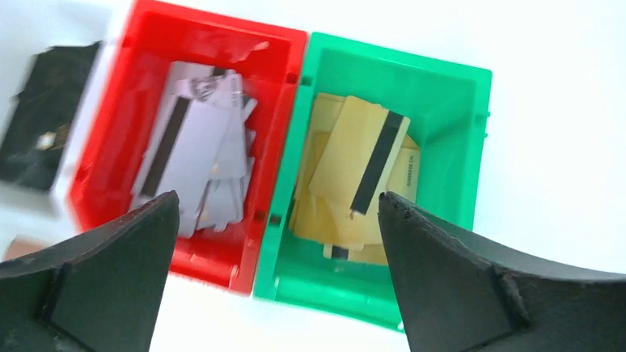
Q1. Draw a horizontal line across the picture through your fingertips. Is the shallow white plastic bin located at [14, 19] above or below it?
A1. above

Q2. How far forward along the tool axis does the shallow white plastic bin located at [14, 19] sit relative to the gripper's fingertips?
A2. 16.8 centimeters

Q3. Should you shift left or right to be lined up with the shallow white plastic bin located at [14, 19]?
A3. left

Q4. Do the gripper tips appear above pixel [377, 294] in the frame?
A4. yes

